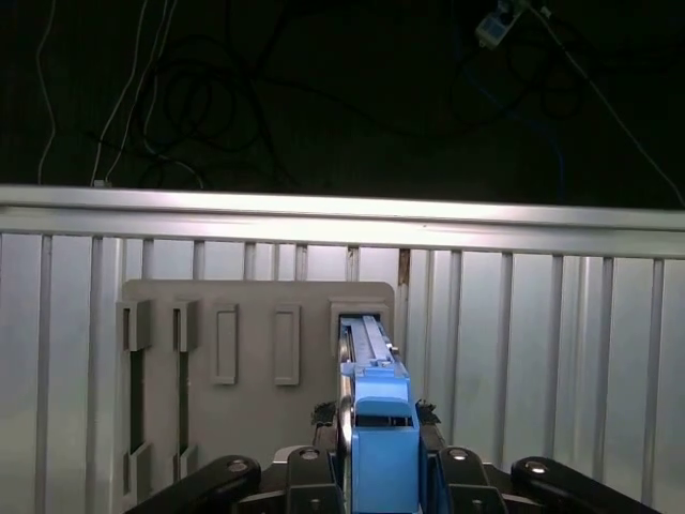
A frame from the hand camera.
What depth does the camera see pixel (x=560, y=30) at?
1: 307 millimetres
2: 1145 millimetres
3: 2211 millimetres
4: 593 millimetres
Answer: 2
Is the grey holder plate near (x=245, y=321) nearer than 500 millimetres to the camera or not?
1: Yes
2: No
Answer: 1
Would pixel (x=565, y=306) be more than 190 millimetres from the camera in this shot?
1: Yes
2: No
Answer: 1
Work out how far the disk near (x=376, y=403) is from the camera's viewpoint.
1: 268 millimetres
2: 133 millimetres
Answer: 2
